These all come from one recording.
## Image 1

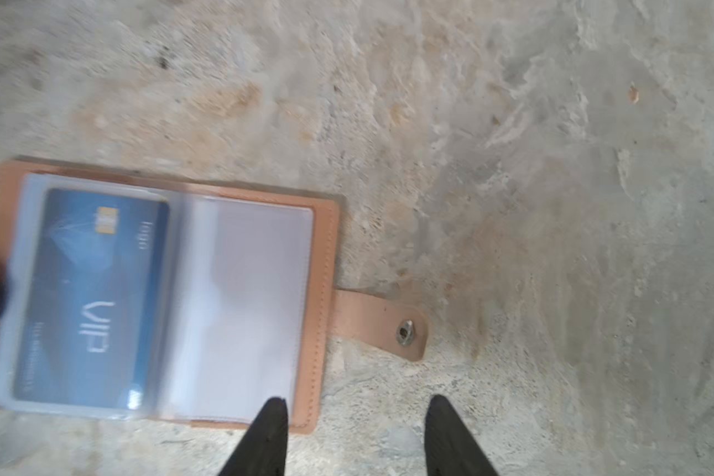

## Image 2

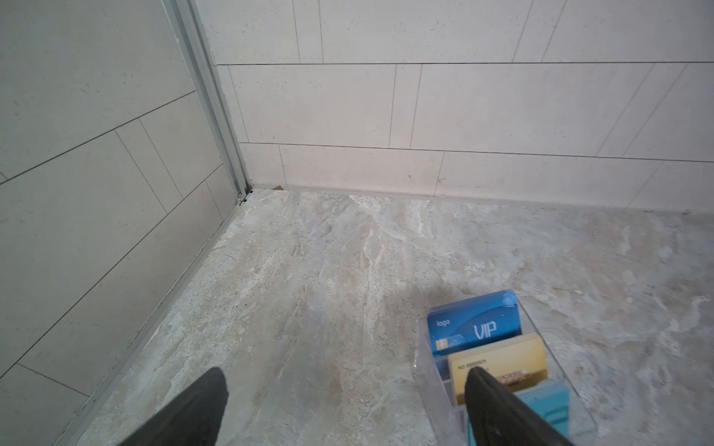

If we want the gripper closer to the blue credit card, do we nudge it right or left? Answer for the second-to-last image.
Left

